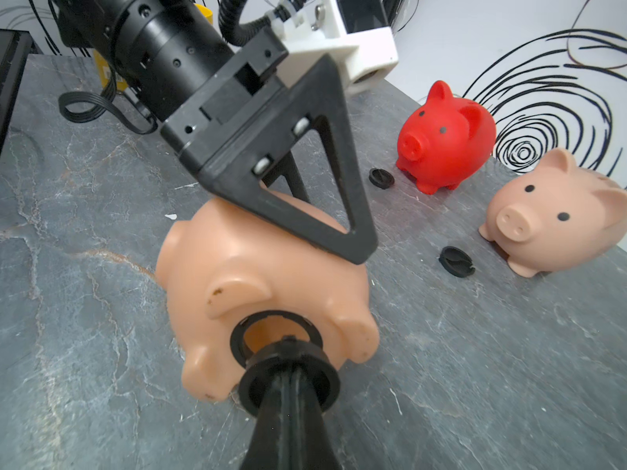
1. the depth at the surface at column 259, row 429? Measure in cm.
approx. 6.5 cm
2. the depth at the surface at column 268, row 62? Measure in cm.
approx. 11.0 cm
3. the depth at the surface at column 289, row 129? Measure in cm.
approx. 9.8 cm
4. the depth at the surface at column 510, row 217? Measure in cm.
approx. 29.1 cm
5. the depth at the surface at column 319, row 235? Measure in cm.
approx. 11.5 cm
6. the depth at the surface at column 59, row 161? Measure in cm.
approx. 24.0 cm
